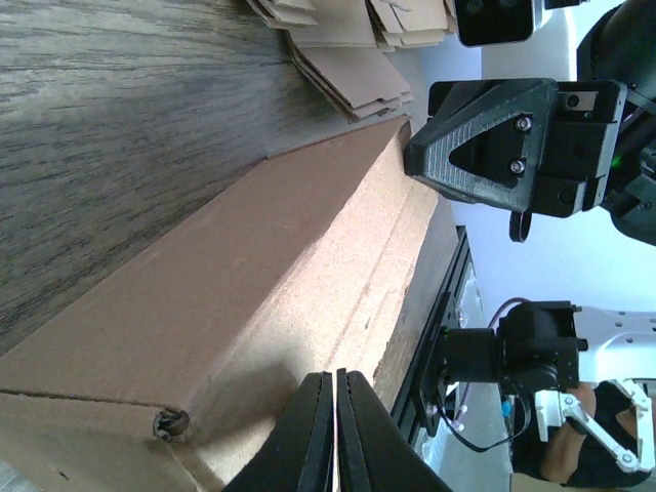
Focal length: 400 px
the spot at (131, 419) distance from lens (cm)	6.9
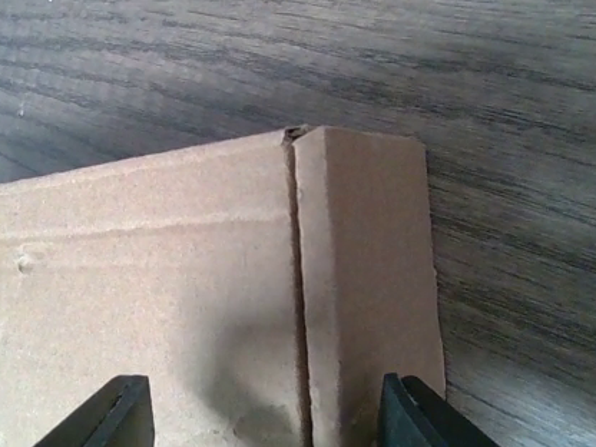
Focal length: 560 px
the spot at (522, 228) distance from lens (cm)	12.1
